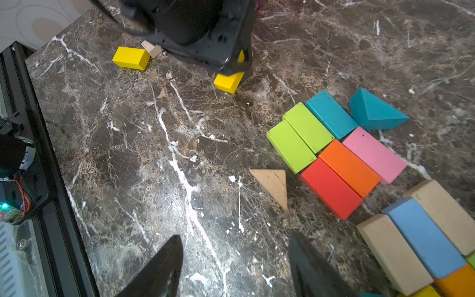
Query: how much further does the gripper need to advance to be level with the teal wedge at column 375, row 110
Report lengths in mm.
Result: The teal wedge at column 375, row 110: 121 mm.
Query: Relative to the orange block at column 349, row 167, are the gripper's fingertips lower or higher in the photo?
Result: The gripper's fingertips are lower in the photo.
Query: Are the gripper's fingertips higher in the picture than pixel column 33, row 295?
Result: Yes.
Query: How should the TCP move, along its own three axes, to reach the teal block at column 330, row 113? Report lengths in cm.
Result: Measured from the fingertips in the gripper frame, the teal block at column 330, row 113 lies 11.4 cm to the right, 3.1 cm up and 14.2 cm forward.
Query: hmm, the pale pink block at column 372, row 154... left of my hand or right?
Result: Right!
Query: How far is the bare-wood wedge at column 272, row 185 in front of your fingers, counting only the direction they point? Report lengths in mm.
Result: Still 84 mm.
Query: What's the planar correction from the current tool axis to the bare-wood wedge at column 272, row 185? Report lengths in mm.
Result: It's 38 mm to the right and 29 mm down.
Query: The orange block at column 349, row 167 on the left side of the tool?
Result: No
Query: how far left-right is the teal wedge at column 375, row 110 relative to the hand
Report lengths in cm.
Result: Something like 15.2 cm to the right.
